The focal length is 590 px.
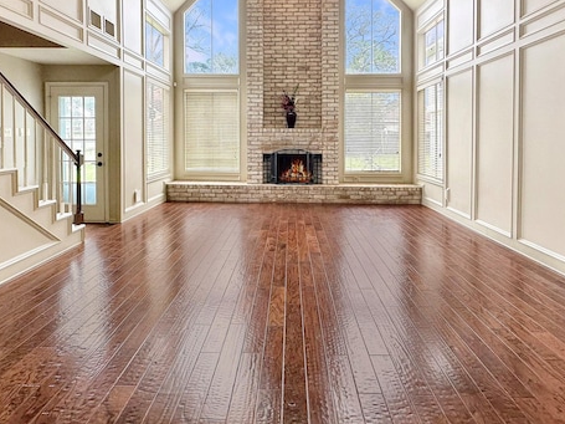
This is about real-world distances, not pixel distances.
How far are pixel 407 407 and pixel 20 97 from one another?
4286 millimetres

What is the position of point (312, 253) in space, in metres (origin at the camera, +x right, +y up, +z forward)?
(0.30, -0.42, 6.01)

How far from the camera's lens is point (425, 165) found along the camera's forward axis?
421 inches

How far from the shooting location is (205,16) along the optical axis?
11.7m

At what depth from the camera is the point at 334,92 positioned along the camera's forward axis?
11332mm

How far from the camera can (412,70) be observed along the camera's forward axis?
37.5ft

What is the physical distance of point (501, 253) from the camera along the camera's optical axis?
6.08m

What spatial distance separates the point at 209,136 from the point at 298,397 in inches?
379

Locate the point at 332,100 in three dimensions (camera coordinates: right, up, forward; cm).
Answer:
(95, 213, 1133)

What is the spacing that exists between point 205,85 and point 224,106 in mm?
547

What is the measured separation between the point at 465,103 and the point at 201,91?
5464mm

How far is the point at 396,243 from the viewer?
6672 mm

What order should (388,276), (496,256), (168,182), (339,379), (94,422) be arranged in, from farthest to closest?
(168,182) → (496,256) → (388,276) → (339,379) → (94,422)

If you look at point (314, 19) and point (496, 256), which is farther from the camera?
point (314, 19)

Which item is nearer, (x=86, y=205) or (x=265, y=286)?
(x=265, y=286)

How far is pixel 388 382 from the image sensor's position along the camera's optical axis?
8.90 ft

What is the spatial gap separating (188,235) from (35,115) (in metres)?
2.32

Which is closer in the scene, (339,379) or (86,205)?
(339,379)

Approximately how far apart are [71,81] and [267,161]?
4434mm

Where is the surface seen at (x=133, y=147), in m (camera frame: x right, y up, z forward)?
(-2.23, 0.96, 8.78)

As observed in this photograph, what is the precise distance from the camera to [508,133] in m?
6.47

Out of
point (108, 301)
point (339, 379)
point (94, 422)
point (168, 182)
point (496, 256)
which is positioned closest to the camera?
point (94, 422)

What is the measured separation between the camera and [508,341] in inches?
130
